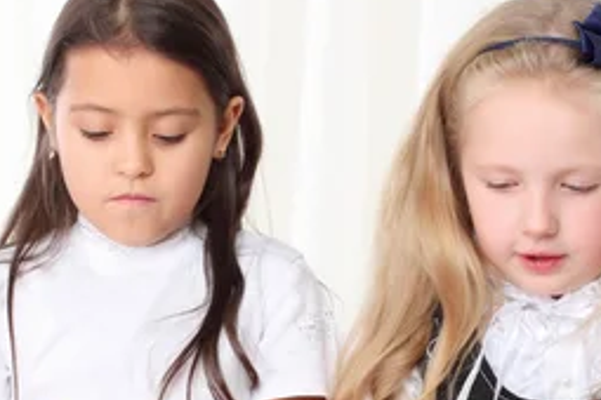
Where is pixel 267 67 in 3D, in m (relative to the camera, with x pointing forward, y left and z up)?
(2.83, 0.05, 0.19)

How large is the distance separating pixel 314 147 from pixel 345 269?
19 cm

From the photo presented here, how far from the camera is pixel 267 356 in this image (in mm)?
1841

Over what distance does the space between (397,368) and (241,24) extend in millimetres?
1145

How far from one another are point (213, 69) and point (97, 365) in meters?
0.30

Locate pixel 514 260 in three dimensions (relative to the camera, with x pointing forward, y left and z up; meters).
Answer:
(1.71, -0.19, -0.05)

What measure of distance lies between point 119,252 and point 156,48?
21 cm

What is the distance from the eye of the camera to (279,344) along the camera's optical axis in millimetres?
1838

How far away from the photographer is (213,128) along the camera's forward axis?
5.95 ft

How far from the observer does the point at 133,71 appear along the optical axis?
69.5 inches

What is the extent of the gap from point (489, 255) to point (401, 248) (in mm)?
101

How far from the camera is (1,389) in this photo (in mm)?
1828

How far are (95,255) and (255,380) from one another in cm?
20

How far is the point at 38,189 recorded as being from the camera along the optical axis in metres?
1.92

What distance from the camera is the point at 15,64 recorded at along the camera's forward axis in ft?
9.72

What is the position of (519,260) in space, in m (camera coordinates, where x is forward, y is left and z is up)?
(1.71, -0.19, -0.05)

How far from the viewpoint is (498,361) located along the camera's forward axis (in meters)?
1.75

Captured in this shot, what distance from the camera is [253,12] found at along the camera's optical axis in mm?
2836
